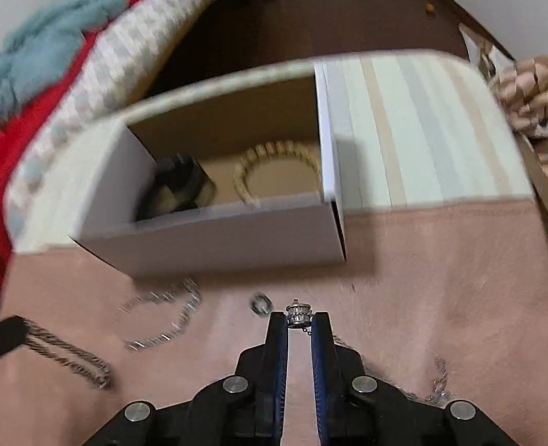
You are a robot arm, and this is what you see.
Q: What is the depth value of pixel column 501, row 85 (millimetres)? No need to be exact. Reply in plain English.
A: Roughly 467 mm from the viewpoint.
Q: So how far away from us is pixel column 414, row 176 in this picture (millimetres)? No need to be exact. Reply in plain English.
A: Around 216 mm.
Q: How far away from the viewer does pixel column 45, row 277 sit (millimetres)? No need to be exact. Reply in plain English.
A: Approximately 283 mm.
